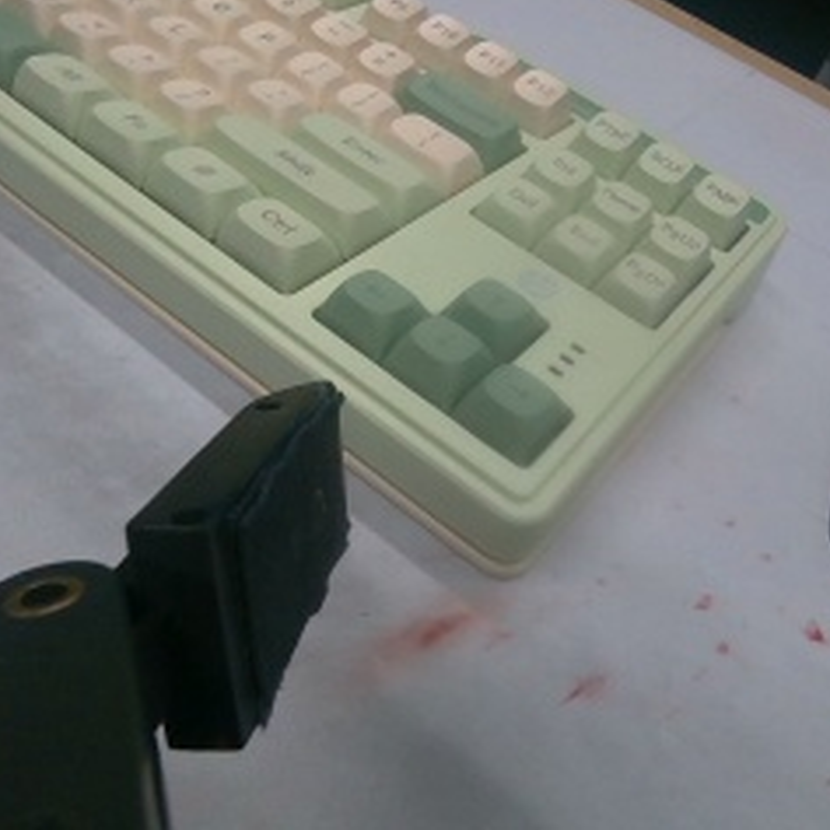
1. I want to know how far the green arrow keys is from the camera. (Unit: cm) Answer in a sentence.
The camera is separated from the green arrow keys by 15.8 centimeters.
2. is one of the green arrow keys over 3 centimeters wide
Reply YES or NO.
NO
